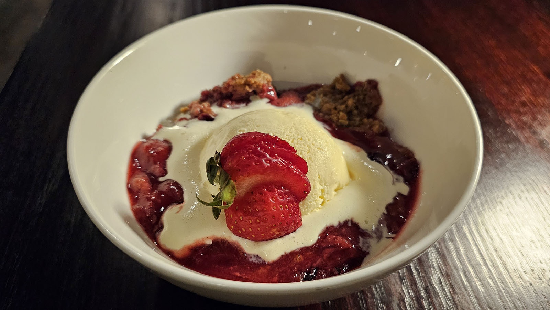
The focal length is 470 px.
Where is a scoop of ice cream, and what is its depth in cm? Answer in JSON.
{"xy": [298, 139], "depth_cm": 20.6}
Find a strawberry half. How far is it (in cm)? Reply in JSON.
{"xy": [258, 186], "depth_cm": 16.7}
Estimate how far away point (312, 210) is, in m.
0.191
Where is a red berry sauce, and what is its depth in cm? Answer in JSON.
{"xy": [295, 263], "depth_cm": 17.1}
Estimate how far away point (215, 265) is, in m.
0.170
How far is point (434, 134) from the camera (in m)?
0.207
